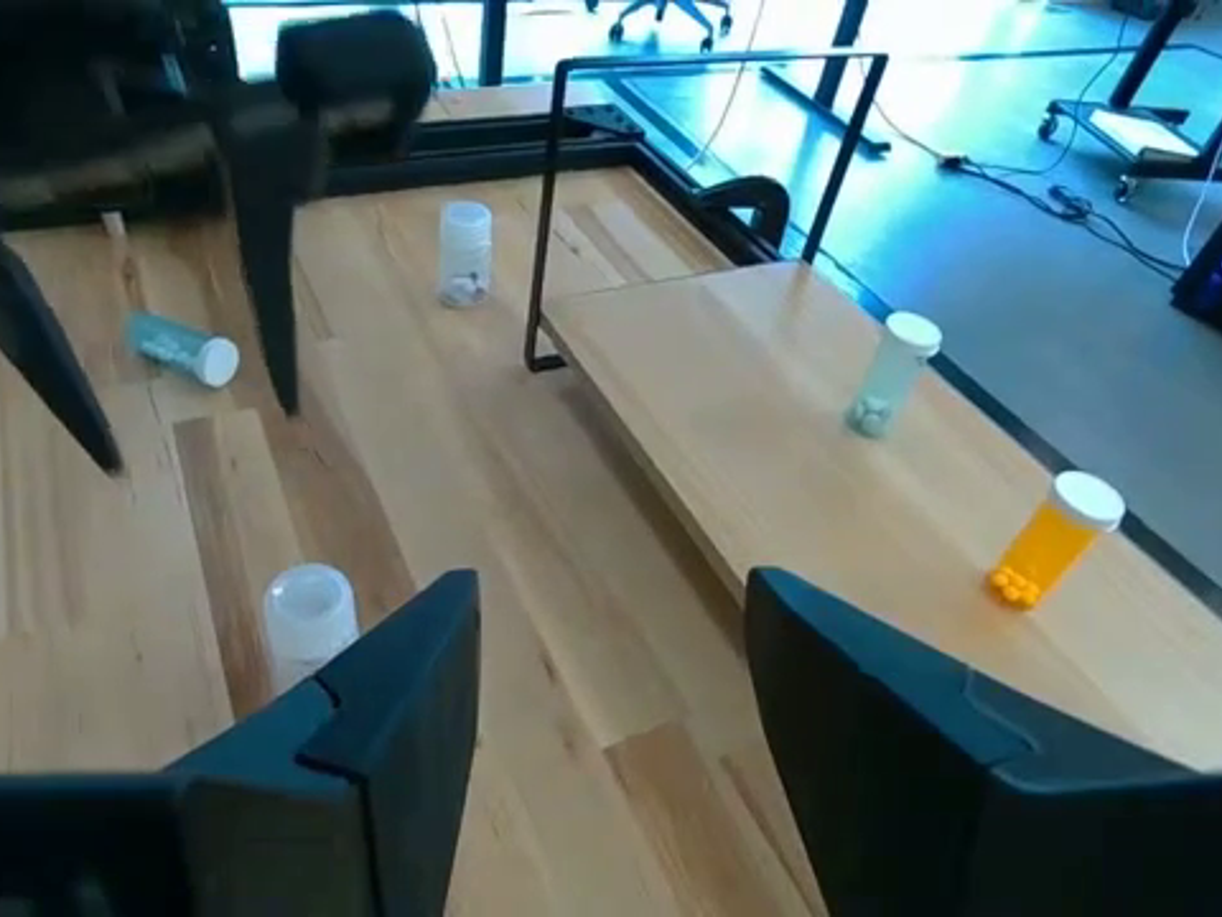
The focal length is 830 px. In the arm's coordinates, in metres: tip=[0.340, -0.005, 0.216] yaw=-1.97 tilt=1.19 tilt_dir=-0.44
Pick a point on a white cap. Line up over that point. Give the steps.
White cap: pixel (1088, 500)
Spot straight below the gripper: below the image
Offset right in the image ≈ 0.209 m
Offset up in the image ≈ 0.155 m
Image right, in the arm's axes = (cos(yaw), sin(yaw)) = (cos(-1.97), sin(-1.97)) = (-0.389, -0.921)
Image up, in the arm's axes = (-sin(yaw), cos(yaw)) = (0.921, -0.389)
Move = offset right * image right + offset up * image up = 0.209 * (-0.389, -0.921) + 0.155 * (0.921, -0.389) = (0.061, -0.253) m
Target = tip + move = (0.340, -0.005) + (0.061, -0.253) = (0.401, -0.258) m
Distance to move = sqrt(0.061^2 + (-0.253)^2) = 0.260 m
Lined up before moving (within 0.02 m)? 0.260 >= 0.02, so no
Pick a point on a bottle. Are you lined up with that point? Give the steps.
Bottle: pixel (907, 345)
Spot straight below the gripper: below the image
Offset right in the image ≈ 0.171 m
Offset up in the image ≈ 0.257 m
Image right, in the arm's axes = (cos(yaw), sin(yaw)) = (cos(-1.97), sin(-1.97)) = (-0.389, -0.921)
Image up, in the arm's axes = (-sin(yaw), cos(yaw)) = (0.921, -0.389)
Move = offset right * image right + offset up * image up = 0.171 * (-0.389, -0.921) + 0.257 * (0.921, -0.389) = (0.170, -0.257) m
Target = tip + move = (0.340, -0.005) + (0.170, -0.257) = (0.510, -0.262) m
Distance to move = sqrt(0.170^2 + (-0.257)^2) = 0.308 m
Lined up (within 0.02 m)? 0.308 >= 0.02, so no
